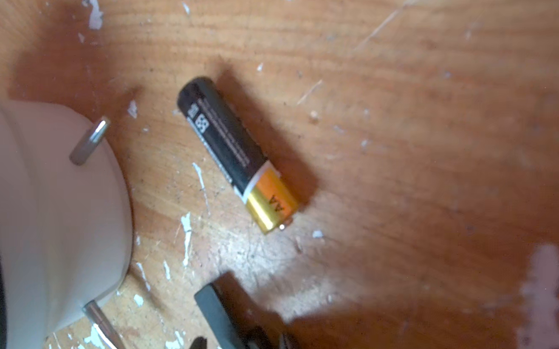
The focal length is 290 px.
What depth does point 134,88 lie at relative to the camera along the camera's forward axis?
11.4cm

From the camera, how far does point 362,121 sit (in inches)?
3.07

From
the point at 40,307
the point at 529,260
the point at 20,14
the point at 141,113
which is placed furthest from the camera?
the point at 20,14

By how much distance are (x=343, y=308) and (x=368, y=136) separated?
4.7 centimetres

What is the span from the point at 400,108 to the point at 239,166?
0.043 metres

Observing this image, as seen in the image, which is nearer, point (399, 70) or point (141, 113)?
point (399, 70)

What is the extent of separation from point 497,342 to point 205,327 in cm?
9.3

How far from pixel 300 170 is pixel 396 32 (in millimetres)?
39

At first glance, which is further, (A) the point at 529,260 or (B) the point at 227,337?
(B) the point at 227,337

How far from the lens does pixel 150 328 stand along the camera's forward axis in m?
0.128

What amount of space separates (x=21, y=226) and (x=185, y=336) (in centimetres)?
7.5

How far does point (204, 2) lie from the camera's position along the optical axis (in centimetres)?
9.5

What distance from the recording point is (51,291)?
0.295 ft

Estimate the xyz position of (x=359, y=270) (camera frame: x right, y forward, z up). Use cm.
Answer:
(2.2, 8.2, -2.5)

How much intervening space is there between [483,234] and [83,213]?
125mm

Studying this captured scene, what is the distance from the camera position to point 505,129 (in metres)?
0.066

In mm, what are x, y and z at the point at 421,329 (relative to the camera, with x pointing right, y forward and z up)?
(36, 77, -38)

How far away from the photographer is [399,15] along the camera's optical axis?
0.236 feet

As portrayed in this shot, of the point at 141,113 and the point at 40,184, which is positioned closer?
the point at 40,184

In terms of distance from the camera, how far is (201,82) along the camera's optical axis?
86mm

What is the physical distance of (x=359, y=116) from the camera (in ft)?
0.256

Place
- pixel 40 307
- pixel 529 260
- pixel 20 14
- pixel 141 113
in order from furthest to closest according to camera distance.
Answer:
pixel 20 14 > pixel 141 113 > pixel 40 307 > pixel 529 260

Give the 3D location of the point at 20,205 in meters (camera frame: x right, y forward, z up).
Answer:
(-0.082, 0.081, -0.009)
